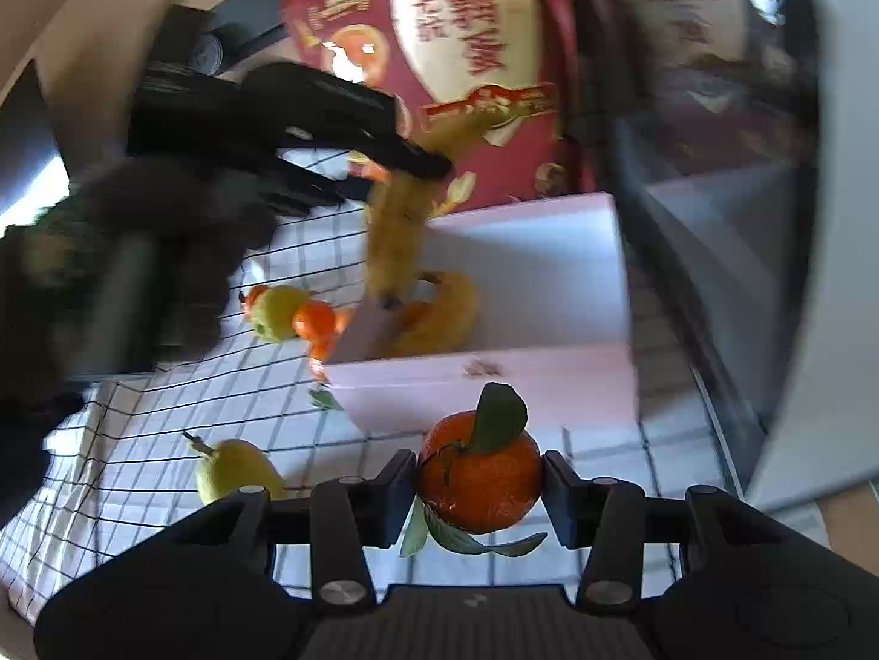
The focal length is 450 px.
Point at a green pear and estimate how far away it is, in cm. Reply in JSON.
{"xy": [233, 465], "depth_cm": 25.8}
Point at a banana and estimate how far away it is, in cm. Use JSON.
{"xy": [448, 320], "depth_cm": 34.7}
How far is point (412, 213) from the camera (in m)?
0.25
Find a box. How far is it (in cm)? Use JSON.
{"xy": [546, 263], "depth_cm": 41.0}
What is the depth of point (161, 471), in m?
0.35
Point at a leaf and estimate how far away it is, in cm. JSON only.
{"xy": [502, 413], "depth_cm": 11.2}
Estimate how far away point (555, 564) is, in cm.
21.4
